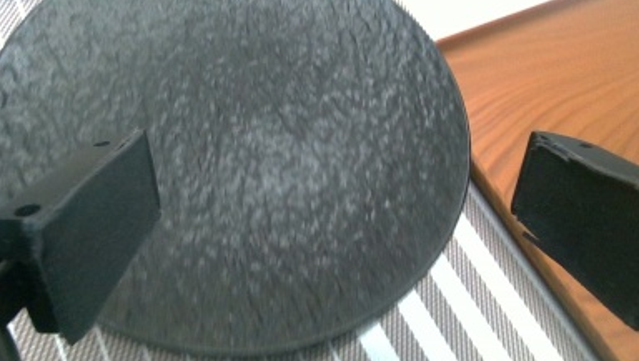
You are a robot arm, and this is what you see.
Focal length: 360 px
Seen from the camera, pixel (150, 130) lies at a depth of 159 mm.
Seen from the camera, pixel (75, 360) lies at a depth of 128 mm.
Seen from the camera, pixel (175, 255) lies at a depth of 135 mm.
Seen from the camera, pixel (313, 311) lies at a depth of 131 mm.
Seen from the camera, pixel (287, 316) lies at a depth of 129 mm.
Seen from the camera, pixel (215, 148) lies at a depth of 162 mm.
